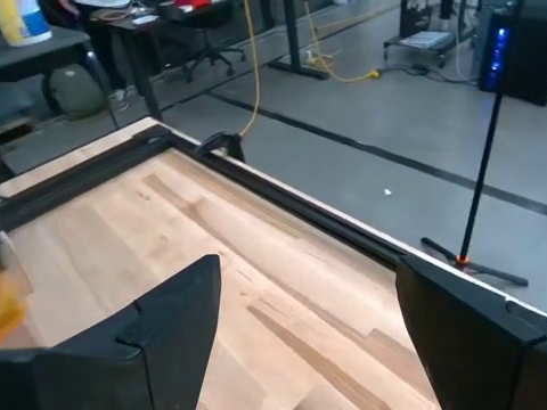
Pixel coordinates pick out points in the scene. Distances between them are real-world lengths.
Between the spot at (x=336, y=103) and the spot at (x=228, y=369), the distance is 277.2 centimetres.
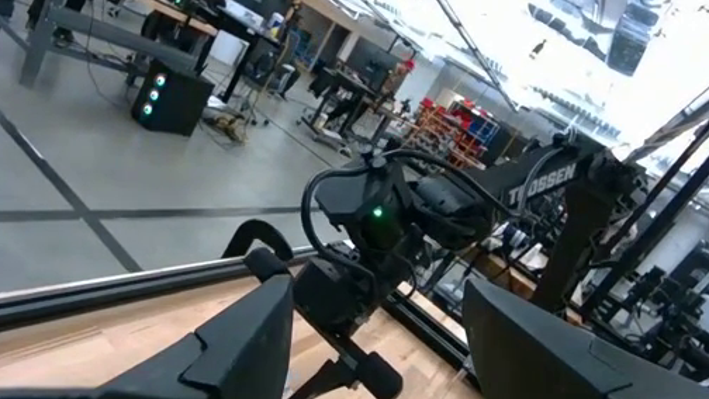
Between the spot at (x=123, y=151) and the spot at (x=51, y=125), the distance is 42.6 centimetres.
